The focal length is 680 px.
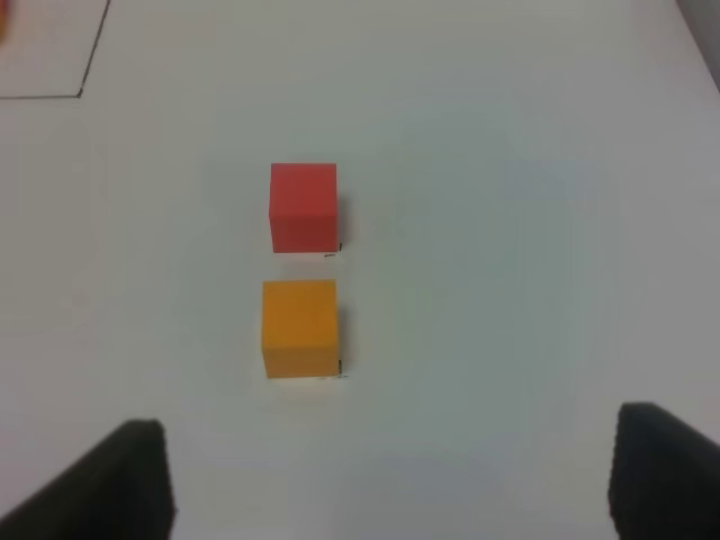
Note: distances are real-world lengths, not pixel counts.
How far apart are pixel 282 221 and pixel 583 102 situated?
0.267 metres

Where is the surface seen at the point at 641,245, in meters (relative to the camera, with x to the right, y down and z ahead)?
(0.183, -0.017, 0.452)

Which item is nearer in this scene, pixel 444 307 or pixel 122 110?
pixel 444 307

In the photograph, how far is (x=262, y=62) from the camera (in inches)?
21.55

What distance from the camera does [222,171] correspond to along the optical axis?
47.9 cm

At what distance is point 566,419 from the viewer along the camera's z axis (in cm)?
38.1

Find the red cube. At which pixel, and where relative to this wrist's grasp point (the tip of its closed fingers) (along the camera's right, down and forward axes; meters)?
(305, 205), offset (-0.037, -0.070, 0.292)

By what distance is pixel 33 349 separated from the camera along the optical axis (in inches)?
15.52

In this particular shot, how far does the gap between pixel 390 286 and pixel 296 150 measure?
0.133 m

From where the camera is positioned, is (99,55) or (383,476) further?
(99,55)

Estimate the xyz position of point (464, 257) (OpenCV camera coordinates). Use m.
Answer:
(0.066, -0.009, 0.444)

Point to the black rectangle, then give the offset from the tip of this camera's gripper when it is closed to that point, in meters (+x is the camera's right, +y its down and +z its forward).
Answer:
(41, 51), offset (-0.255, -0.203, 0.424)

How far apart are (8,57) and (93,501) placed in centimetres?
54.5

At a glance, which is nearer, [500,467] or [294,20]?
[500,467]

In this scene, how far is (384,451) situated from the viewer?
1.202 feet

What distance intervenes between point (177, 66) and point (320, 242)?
0.701 ft

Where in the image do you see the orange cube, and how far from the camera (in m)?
[300, 327], 0.364 m

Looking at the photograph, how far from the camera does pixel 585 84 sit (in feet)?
1.782

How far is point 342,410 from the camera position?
0.379 m

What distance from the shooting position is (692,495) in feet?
0.306
